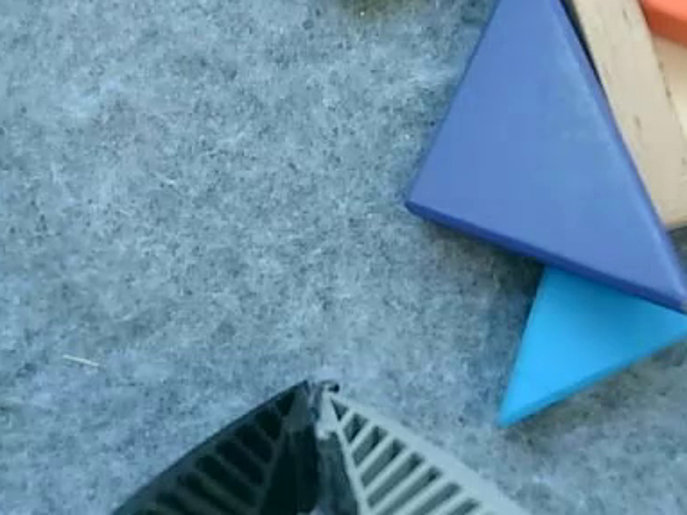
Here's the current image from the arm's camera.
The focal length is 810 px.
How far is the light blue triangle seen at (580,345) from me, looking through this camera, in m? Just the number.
0.121
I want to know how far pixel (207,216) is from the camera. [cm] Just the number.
14.4
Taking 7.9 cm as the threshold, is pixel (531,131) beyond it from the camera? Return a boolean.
true
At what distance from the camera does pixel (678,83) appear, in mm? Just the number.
128
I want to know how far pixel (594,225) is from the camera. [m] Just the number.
0.115
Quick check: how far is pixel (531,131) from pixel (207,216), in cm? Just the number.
5.8
